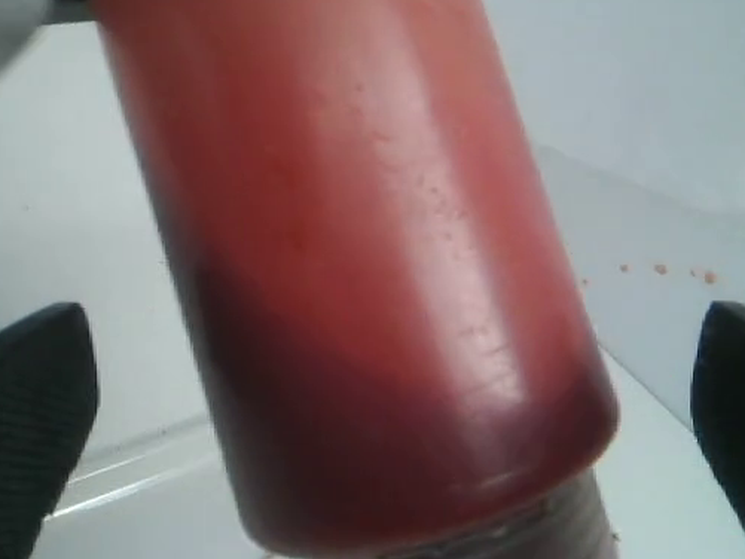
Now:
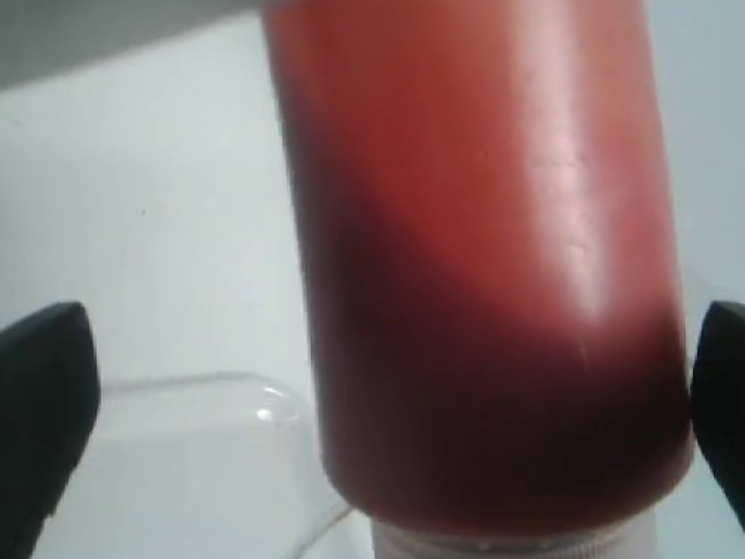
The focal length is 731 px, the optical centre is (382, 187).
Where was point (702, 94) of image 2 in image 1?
[646, 29]
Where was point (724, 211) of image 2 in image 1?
[693, 136]
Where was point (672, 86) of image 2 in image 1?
[618, 28]
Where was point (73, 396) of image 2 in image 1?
on the gripper
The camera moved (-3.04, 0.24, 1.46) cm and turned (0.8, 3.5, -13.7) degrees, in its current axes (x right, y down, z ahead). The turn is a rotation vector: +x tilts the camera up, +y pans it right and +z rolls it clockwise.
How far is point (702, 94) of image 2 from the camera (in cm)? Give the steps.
Match in image 1: (646, 29)
Lens distortion: small
With the camera's turn undone = (646, 29) rotated by (-0.8, -3.5, 13.7) degrees = (624, 103)
Parallax in x = 624 - 702 = -78 px
Pixels from centre = 624 - 382 = 242 px
Depth = (focal length * move right - pixels from centre * move ahead) / parallax = (731 * (-3.04) - 242 * 1.46) / (-78) = (-2222.24 - 353.32) / (-78) = -2575.56 / (-78) = 33.0 cm
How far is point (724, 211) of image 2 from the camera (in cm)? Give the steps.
Match in image 1: (693, 136)
Lens distortion: small
With the camera's turn undone = (693, 136) rotated by (-0.8, -3.5, 13.7) degrees = (644, 215)
Parallax in x = 644 - 724 = -80 px
Pixels from centre = 644 - 382 = 262 px
Depth = (focal length * move right - pixels from centre * move ahead) / parallax = (731 * (-3.04) - 262 * 1.46) / (-80) = (-2222.24 - 382.52) / (-80) = -2604.76 / (-80) = 32.6 cm
